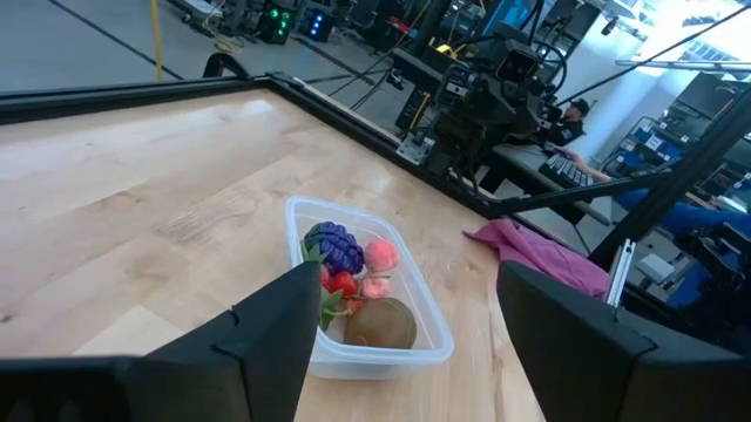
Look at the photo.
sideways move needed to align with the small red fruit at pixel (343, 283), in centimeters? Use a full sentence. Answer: The off-center distance of the small red fruit at pixel (343, 283) from the gripper centerline is 4.2 cm to the left.
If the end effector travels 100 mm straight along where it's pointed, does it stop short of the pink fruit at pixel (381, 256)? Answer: Yep.
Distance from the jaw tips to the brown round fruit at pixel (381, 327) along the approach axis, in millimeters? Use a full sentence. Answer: Ignoring sideways offset, the brown round fruit at pixel (381, 327) is ahead of the fingertips along the gripper's axis by 134 mm.
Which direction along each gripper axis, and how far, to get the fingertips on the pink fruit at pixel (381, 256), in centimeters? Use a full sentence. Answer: Measured from the fingertips in the end effector's frame, the pink fruit at pixel (381, 256) lies 0.8 cm to the left, 10.1 cm down and 22.1 cm forward.
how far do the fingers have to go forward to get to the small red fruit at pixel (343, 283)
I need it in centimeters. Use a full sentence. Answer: The along-axis distance from the fingertips to the small red fruit at pixel (343, 283) works out to 19.4 cm.
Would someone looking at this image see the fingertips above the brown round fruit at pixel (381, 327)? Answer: Yep.
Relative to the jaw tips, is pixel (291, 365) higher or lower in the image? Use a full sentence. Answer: Pixel (291, 365) is lower in the image.
